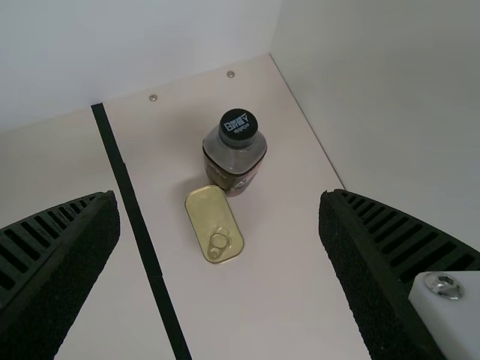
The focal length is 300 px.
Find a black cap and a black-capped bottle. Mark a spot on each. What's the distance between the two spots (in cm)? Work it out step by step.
Black cap: at (238, 125), depth ≈ 30.0 cm
Black-capped bottle: at (235, 145), depth ≈ 30.4 cm
Difference in the image plane ≈ 2.0 cm
Depth difference = 30.4 - 30.0 = 0.4 cm
Total distance = √(difference in the image plane² + depth difference²) = √(2.0² + 0.4²) = 2.0 cm
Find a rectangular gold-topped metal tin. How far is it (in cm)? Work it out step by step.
Pixel: (220, 240)
Edges: (200, 188), (227, 259)
Size in pixels = √((227 - 200)² + (259 - 188)²) = 76 px
Real size ≈ 9.9 cm
Depth = focal length × real size / size in pixels = 300 × 9.9 / 76 = 39.1 cm
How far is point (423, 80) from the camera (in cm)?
27.9
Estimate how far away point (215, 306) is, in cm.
39.2
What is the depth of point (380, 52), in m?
0.312
